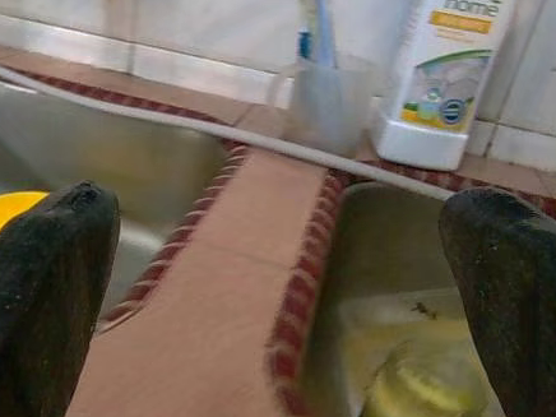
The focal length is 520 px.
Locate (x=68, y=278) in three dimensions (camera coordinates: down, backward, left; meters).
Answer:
(0.010, -0.072, 0.030)

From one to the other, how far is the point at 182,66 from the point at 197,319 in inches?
14.30

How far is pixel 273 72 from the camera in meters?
0.518

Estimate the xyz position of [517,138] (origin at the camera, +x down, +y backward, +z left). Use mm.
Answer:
(-66, -493, -222)

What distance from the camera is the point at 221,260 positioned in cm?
28.6

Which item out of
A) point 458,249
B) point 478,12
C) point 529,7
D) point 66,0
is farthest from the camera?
point 66,0

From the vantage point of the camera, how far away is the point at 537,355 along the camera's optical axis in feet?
0.251

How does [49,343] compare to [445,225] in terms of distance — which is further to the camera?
[445,225]

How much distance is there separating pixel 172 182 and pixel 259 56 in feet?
0.517

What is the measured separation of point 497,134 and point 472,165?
0.152 feet

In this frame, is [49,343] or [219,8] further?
[219,8]

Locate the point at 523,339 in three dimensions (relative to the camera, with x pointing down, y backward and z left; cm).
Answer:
(1.9, -8.0, -3.6)

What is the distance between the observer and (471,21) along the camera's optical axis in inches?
15.32

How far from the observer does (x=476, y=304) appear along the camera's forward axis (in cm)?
9.4

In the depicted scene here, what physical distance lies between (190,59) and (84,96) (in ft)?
0.391

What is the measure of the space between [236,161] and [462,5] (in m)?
0.207

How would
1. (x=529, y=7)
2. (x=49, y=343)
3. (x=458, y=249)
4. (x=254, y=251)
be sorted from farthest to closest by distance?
(x=529, y=7) → (x=254, y=251) → (x=458, y=249) → (x=49, y=343)

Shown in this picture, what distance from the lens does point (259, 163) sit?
40.7 centimetres

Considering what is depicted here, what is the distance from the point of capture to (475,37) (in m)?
0.395

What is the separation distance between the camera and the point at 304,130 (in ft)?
1.391

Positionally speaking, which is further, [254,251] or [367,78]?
[367,78]

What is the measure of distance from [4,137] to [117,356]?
393 millimetres

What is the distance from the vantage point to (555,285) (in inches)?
2.85
